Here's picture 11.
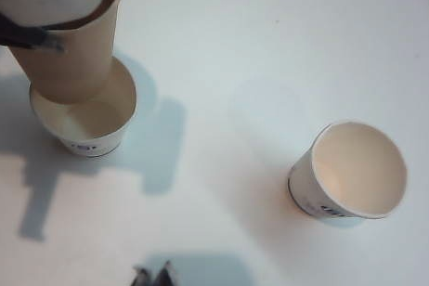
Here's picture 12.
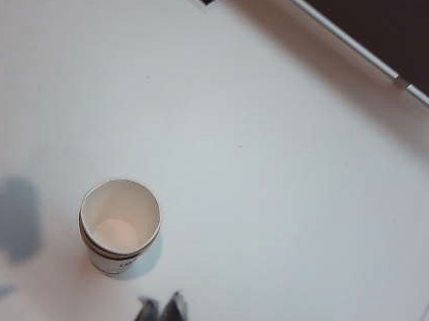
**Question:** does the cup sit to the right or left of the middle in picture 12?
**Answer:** left

